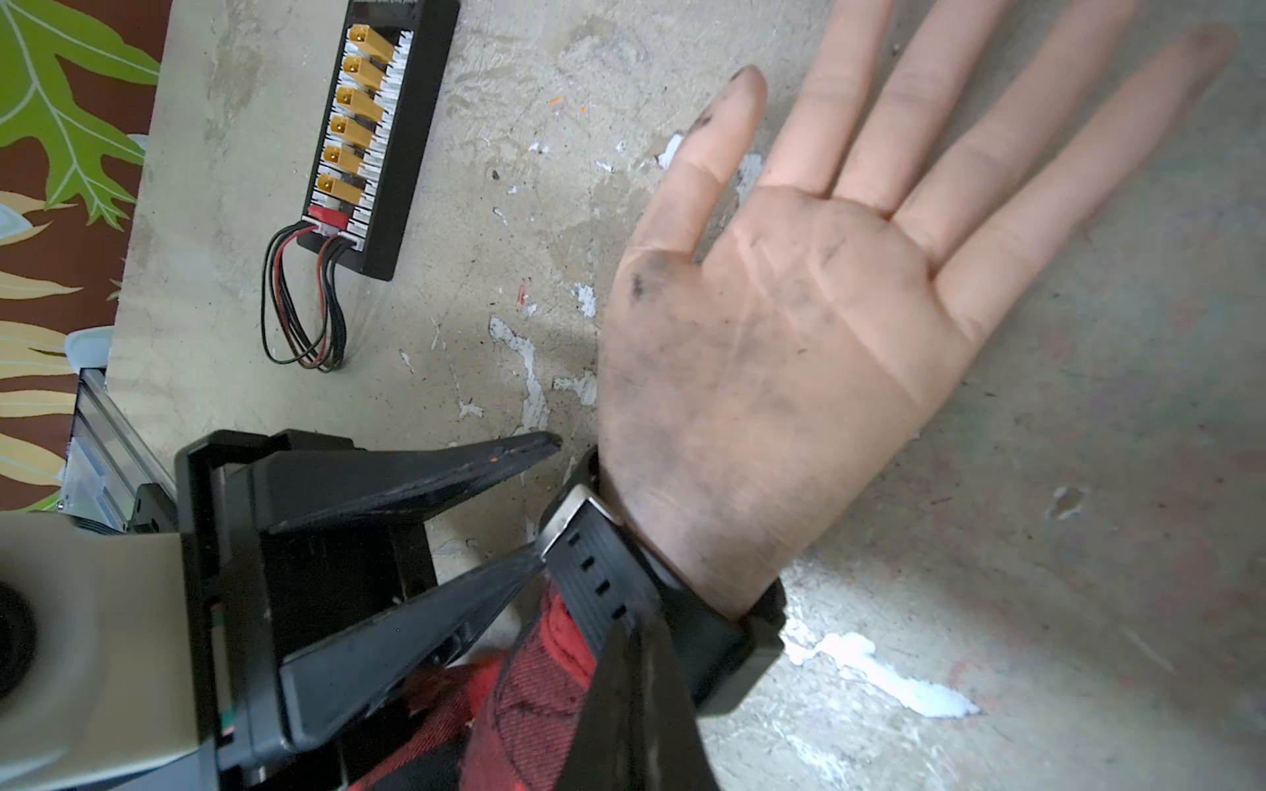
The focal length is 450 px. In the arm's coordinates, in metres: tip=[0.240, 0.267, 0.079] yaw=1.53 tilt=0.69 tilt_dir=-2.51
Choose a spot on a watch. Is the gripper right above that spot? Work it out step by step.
Watch: pixel (712, 636)
Spot straight below the gripper: (724, 556)
Error right in the image ≈ 0.013 m, ignoring height (the point only appears left of the landing spot because of the viewpoint)
Error up in the image ≈ -0.001 m
Image right, in the arm's axes = (cos(yaw), sin(yaw)) = (cos(1.53), sin(1.53)) = (0.041, 0.999)
Image up, in the arm's axes = (-sin(yaw), cos(yaw)) = (-0.999, 0.041)
Move = error right × image right + error up × image up = 0.013 × (0.041, 0.999) + (-0.001) × (-0.999, 0.041) = (0.002, 0.013) m
Goal = tip + move = (0.240, 0.267) + (0.002, 0.013) = (0.242, 0.280) m
Distance to move = √(0.002² + 0.013²) = 0.013 m
Lined up (within 0.02 m)? 0.013 < 0.02, so yes
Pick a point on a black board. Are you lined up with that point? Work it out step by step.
Black board: pixel (369, 136)
Spot straight below the gripper: (724, 556)
Error right in the image ≈ -0.181 m
Error up in the image ≈ 0.184 m
Image right, in the arm's axes = (cos(yaw), sin(yaw)) = (cos(1.53), sin(1.53)) = (0.041, 0.999)
Image up, in the arm's axes = (-sin(yaw), cos(yaw)) = (-0.999, 0.041)
Move = error right × image right + error up × image up = -0.181 × (0.041, 0.999) + 0.184 × (-0.999, 0.041) = (-0.191, -0.173) m
Goal = tip + move = (0.240, 0.267) + (-0.191, -0.173) = (0.049, 0.094) m
Distance to move = √((-0.191)² + (-0.173)²) = 0.258 m
Lined up (within 0.02 m)? 0.258 ≥ 0.02, so no
